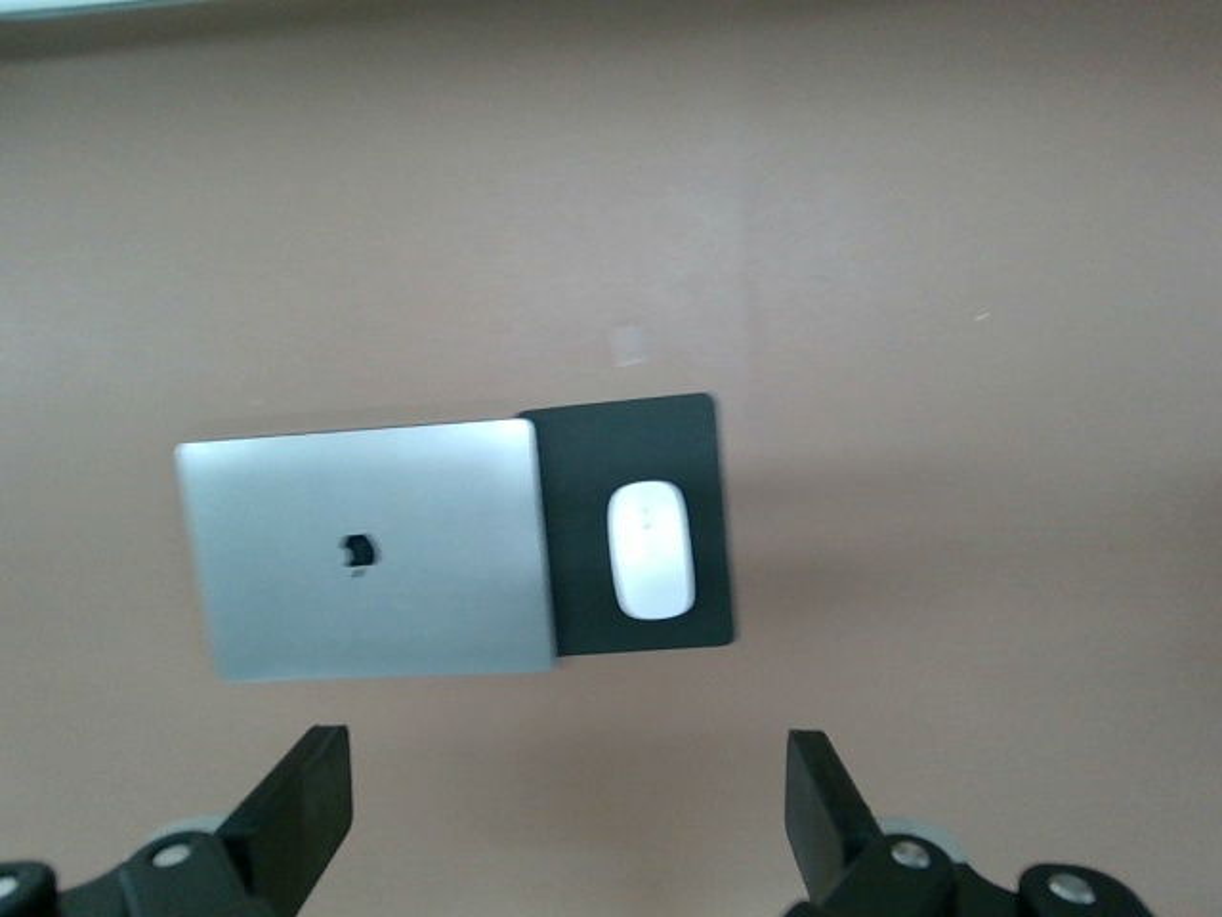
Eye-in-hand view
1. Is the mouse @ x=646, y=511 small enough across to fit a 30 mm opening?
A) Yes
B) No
B
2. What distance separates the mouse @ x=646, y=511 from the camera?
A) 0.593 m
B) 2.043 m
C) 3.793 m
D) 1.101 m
A
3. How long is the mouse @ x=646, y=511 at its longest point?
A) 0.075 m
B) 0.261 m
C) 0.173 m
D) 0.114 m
D
